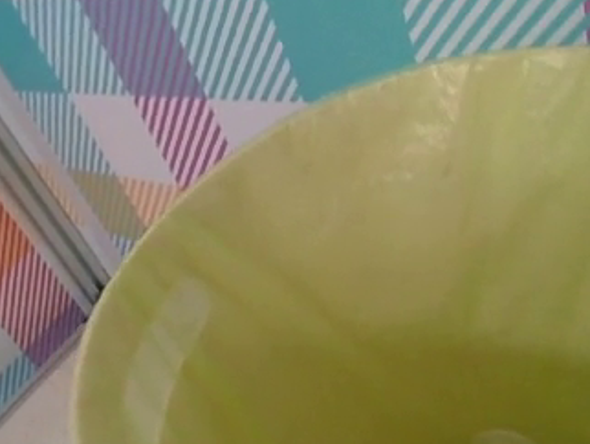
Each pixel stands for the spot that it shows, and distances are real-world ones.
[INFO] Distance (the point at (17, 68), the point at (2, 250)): 23.0 cm
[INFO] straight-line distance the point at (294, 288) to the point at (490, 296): 10.6 cm
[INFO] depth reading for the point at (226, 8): 43.7 cm
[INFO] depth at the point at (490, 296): 38.6 cm
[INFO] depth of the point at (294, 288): 36.9 cm
